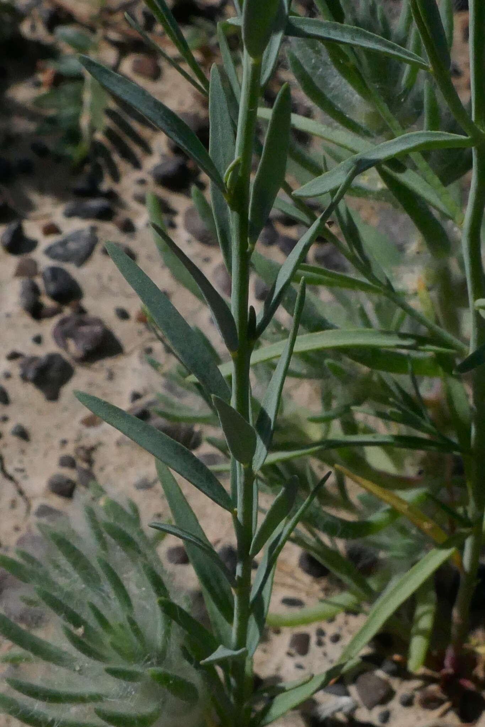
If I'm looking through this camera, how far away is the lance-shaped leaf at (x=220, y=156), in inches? It's roughly 9.0 inches from the lens.
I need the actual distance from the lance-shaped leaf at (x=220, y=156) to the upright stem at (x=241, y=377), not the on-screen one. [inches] 1.6 inches
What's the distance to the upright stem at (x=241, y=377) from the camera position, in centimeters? It's about 22.9 centimeters away.
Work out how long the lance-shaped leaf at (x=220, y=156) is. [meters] I make the lance-shaped leaf at (x=220, y=156) about 0.043 meters.
